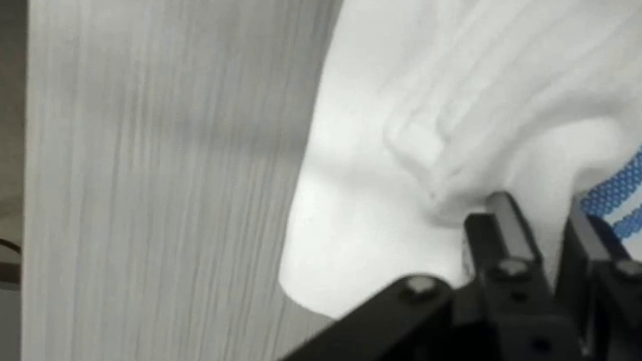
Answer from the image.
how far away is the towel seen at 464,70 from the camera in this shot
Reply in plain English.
It's roughly 16.1 cm from the lens.

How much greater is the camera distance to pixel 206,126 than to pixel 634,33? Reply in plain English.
4.0 cm, approximately.

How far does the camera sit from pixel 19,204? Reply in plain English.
Depth: 125.5 cm.

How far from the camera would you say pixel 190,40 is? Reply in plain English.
The depth is 18.5 cm.

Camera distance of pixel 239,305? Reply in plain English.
I'd say 21.9 cm.

